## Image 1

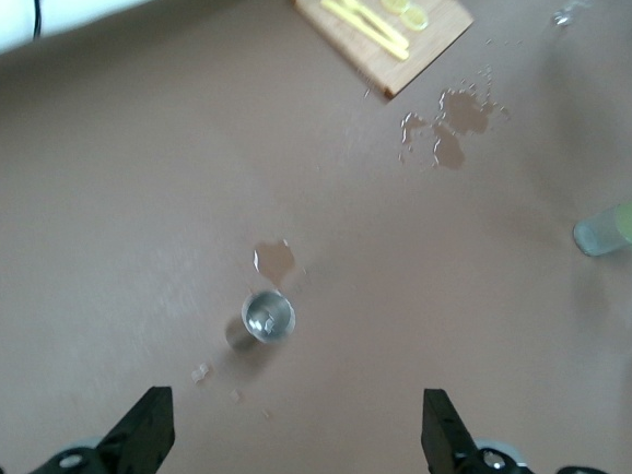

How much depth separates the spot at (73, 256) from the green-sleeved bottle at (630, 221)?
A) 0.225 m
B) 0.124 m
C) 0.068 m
A)
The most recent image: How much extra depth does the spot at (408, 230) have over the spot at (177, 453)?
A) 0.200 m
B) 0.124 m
A)
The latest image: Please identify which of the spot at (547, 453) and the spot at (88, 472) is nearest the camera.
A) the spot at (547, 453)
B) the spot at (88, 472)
B)
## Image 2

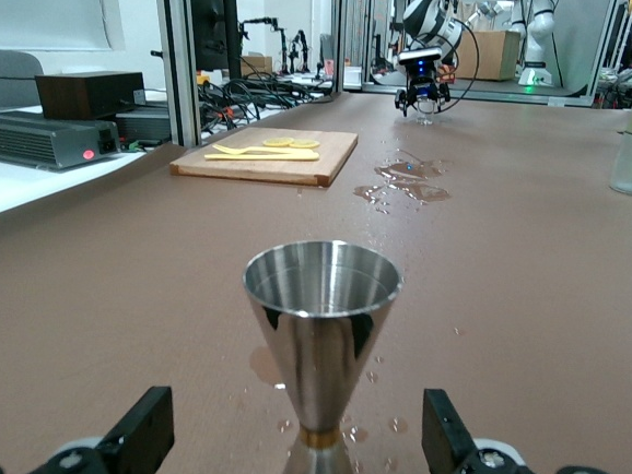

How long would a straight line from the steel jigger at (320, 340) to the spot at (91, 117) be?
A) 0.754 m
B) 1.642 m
A)
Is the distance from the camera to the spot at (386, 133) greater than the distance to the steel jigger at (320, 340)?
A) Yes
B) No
A)
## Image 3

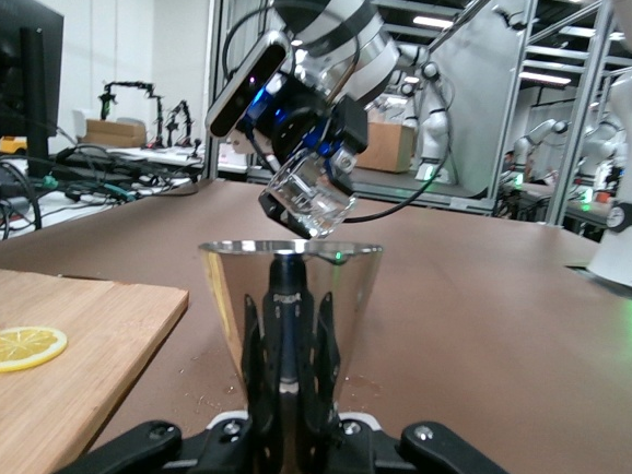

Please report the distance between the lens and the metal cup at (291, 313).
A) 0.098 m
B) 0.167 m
A)
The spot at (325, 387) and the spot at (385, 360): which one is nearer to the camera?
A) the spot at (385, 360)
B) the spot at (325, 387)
B)
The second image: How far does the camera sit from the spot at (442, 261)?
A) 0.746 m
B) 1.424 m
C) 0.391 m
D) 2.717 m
C)
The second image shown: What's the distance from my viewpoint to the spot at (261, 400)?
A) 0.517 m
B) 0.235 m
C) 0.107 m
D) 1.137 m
B)
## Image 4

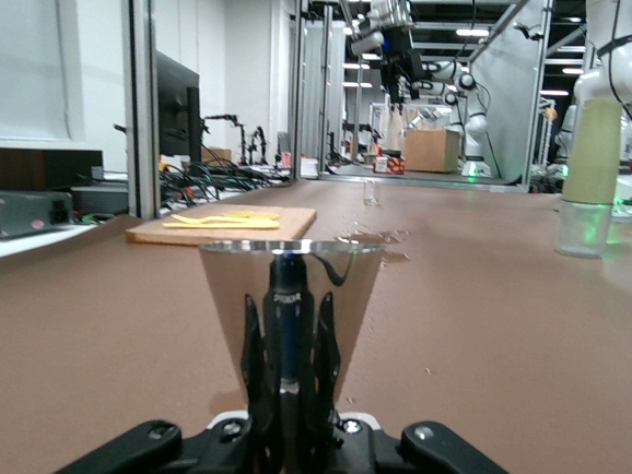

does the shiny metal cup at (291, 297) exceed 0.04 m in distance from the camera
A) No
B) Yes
B)
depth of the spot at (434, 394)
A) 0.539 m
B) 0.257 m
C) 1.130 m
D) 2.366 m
B)
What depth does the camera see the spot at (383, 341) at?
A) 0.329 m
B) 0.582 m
A)
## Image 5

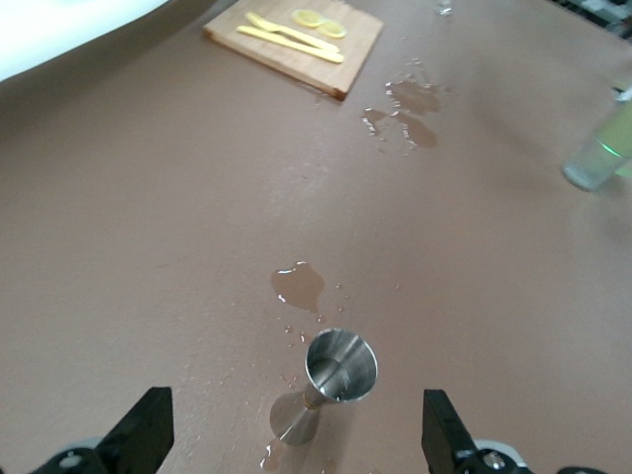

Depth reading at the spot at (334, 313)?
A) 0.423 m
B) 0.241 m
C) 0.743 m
A)
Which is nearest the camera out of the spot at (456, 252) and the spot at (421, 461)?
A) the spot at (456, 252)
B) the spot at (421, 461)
B)
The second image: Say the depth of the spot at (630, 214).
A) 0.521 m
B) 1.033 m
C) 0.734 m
A)
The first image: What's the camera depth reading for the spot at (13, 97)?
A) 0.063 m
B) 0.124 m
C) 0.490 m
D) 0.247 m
C)
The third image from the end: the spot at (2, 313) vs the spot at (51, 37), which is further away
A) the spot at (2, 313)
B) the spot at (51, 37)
B)
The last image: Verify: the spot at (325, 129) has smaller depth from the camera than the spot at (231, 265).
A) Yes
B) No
B)
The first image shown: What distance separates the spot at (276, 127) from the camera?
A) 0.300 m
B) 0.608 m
B)
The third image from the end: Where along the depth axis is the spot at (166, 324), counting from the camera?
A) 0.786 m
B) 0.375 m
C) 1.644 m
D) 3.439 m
B)
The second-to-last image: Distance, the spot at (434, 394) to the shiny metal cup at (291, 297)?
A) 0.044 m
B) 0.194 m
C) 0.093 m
B)
